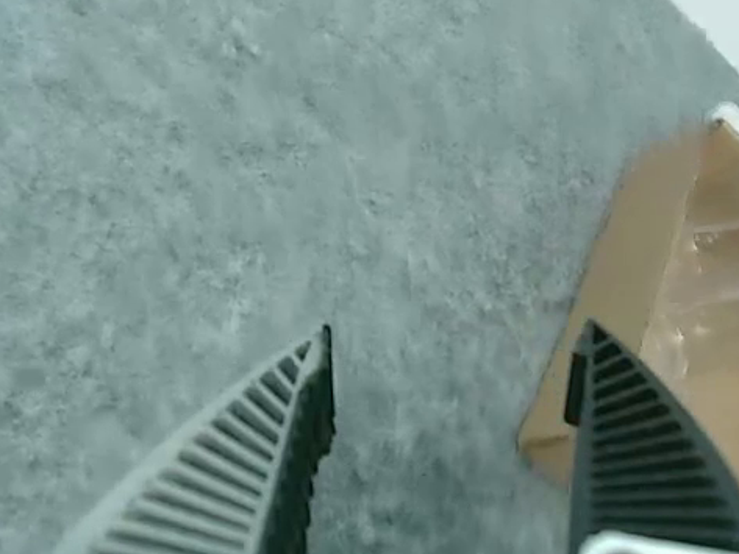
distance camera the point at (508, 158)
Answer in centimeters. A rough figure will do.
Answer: 30 centimeters
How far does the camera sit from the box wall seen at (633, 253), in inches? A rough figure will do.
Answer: 11 inches
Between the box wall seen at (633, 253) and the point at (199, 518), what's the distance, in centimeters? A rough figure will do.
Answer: 22 centimeters
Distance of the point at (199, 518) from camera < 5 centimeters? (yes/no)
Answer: No
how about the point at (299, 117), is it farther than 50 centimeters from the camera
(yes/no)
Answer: No
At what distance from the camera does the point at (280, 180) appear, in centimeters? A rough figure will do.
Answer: 25 centimeters
